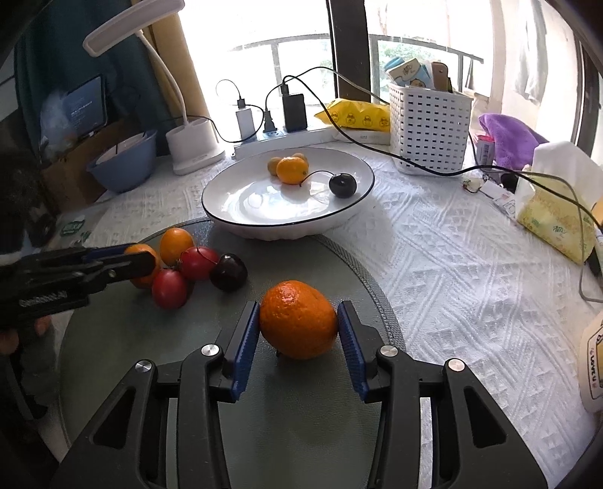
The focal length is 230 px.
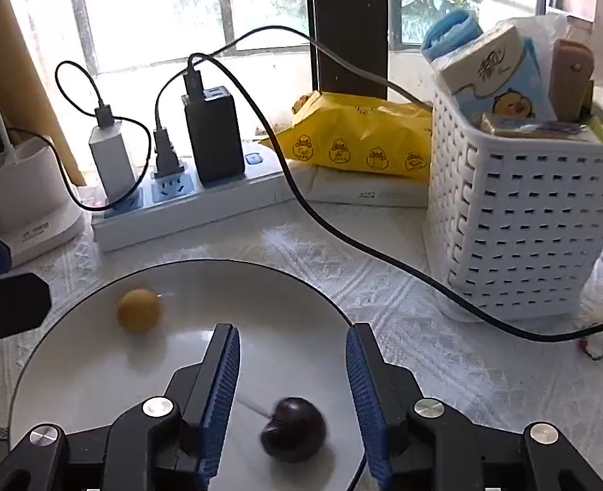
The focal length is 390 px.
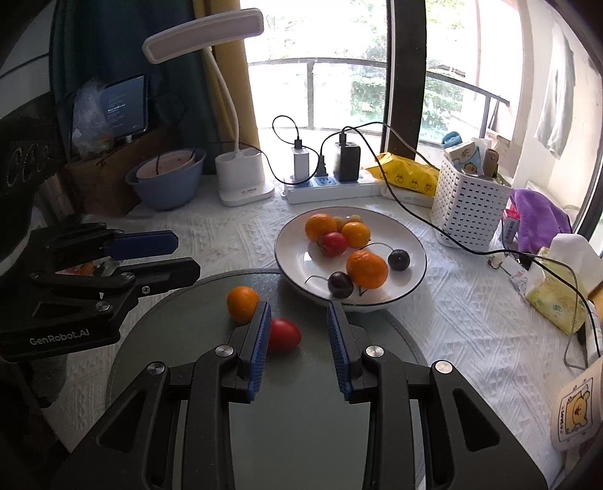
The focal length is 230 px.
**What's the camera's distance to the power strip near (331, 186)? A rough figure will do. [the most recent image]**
389 mm

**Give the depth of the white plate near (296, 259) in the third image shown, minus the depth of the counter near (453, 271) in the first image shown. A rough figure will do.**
120 mm

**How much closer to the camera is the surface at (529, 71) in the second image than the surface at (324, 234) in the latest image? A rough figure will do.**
137 mm

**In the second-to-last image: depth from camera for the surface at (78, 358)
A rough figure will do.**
186 mm

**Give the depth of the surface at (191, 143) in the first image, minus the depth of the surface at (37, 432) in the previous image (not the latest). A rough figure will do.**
304 mm

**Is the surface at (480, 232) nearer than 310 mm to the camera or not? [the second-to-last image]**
yes

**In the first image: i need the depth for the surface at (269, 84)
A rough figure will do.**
1489 mm

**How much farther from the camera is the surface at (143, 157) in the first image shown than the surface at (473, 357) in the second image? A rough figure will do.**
141 mm

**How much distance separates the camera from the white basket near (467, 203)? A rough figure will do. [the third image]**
242 mm

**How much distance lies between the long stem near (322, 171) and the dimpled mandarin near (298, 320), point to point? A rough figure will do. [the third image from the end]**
211 mm

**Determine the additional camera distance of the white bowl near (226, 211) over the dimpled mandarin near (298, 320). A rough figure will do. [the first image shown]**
127 mm

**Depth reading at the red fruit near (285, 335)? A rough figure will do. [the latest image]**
186 mm

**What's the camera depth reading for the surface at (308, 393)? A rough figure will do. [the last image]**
162 mm

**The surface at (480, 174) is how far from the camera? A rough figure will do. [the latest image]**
236 mm

